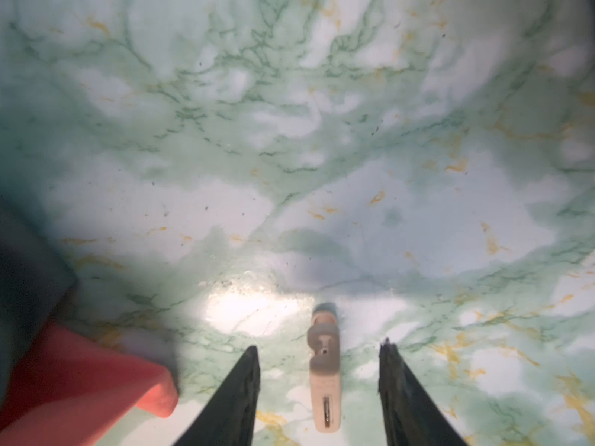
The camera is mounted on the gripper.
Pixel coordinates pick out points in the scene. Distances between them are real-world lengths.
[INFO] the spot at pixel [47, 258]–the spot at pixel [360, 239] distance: 15 centimeters.
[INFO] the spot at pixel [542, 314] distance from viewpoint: 13 centimeters.
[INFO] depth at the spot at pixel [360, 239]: 12 centimeters.
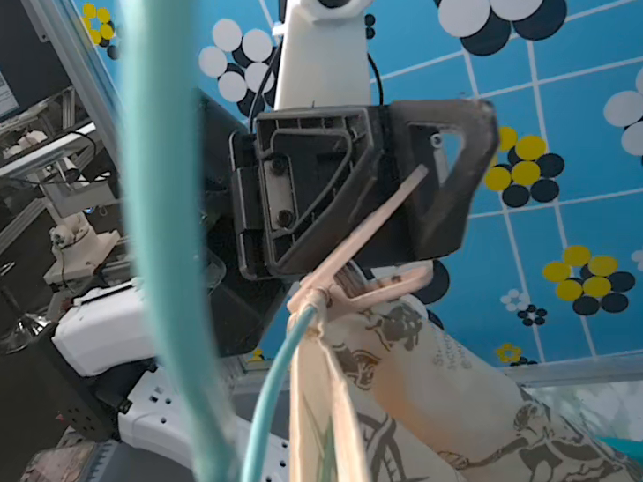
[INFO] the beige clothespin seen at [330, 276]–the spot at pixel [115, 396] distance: 37 centimeters.
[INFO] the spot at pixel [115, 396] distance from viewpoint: 52 centimeters.
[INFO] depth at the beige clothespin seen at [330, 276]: 22 centimeters.
